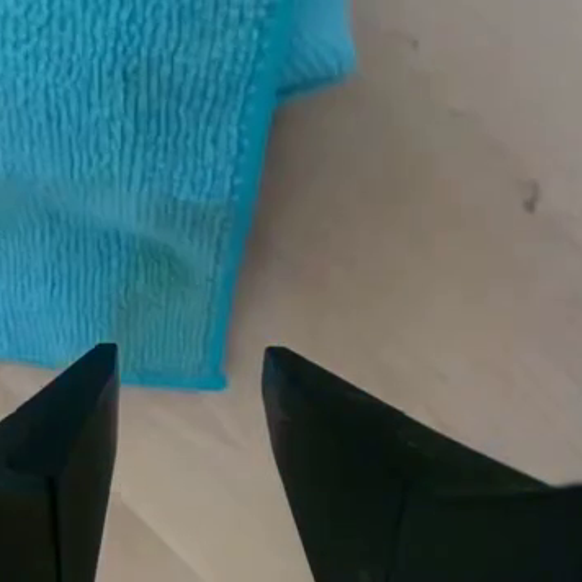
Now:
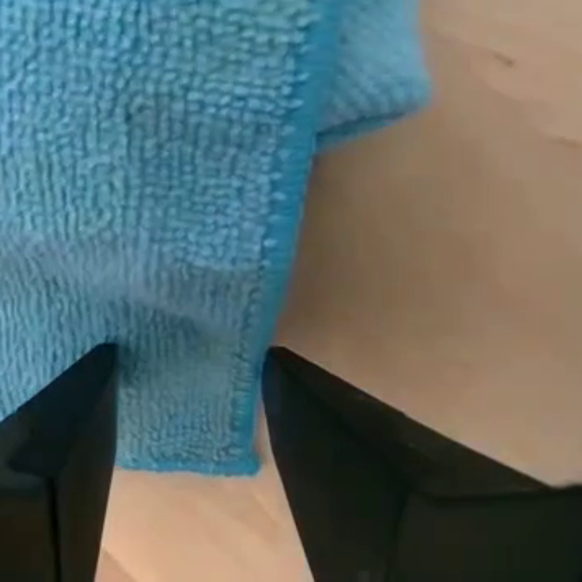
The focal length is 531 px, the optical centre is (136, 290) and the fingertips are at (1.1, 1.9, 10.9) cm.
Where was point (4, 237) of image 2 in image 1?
[16, 177]
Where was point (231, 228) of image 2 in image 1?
[207, 168]
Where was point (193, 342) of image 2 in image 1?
[174, 268]
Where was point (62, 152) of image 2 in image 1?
[70, 105]
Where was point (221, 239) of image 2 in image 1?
[199, 178]
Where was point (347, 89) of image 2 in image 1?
[293, 56]
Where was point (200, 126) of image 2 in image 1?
[183, 85]
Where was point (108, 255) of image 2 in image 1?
[106, 192]
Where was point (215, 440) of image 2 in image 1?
[189, 360]
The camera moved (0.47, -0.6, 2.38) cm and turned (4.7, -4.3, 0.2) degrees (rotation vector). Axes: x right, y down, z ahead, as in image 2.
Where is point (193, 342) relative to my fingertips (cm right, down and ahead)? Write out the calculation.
Match in image 1: (174, 268)
Lens distortion: small
Without the rotation = (174, 268) rotated by (-4.7, 4.3, -0.2) degrees = (214, 311)
Parallax in y = 311 − 342 = -31 px
Pixels from centre = 311 − 290 = 21 px
Depth = (focal length × move down − pixels from centre × move ahead) / parallax = (531 × (-0.6) − 21 × 2.38) / (-31) = (-318.6 − 49.98) / (-31) = -368.58 / (-31) = 11.9 cm
Right of the camera = (x − centre x) × depth / focal length = (193 − 136) × 11.9 / 531 = 1.3 cm
Down from the camera = (y − centre y) × depth / focal length = (342 − 290) × 11.9 / 531 = 1.2 cm
From the fingertips = (right, down, depth) − fingertips = (1.3, 1.2, 11.9) − (1.1, 1.9, 10.9) = (0.2, -0.7, 1.0) cm
Between the fingers? maybe
